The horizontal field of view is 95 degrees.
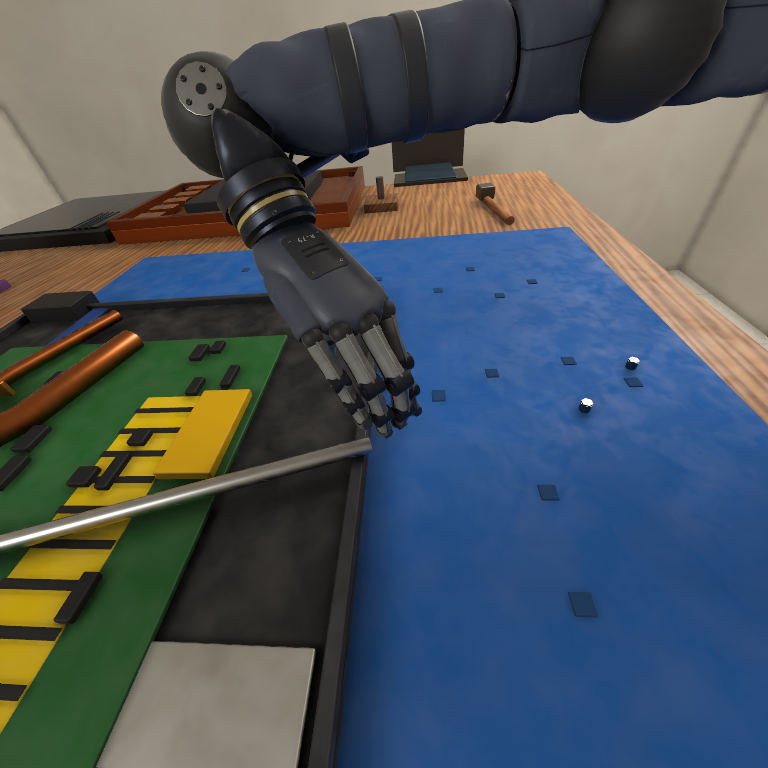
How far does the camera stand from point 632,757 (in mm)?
199

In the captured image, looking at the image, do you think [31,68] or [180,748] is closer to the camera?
[180,748]

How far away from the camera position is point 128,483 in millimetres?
347

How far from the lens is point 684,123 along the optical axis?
1.63 meters

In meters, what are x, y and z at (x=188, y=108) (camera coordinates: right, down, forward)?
(-0.123, -0.174, 0.219)

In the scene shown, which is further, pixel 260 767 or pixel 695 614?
pixel 695 614

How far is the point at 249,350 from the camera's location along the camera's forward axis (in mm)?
504

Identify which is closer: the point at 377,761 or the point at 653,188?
the point at 377,761

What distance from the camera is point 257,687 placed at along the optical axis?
22.4 cm

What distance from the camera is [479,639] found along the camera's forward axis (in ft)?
0.81

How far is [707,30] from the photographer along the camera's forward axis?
0.22m

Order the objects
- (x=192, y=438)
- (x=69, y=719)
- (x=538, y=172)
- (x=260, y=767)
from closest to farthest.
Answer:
(x=260, y=767) < (x=69, y=719) < (x=192, y=438) < (x=538, y=172)

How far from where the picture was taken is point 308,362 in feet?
1.58

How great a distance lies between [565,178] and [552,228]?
135.9 cm

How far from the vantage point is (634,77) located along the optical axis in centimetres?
23.8

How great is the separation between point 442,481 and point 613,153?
7.054 feet

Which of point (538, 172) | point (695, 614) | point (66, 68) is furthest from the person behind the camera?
point (66, 68)

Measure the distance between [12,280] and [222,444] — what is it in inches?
39.59

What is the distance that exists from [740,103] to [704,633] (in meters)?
2.41

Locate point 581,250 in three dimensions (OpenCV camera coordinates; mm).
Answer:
(395, -267, 695)

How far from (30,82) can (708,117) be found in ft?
10.49

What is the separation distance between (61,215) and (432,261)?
134.9cm

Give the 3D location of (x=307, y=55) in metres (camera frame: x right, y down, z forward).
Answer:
(-0.049, -0.210, 0.222)
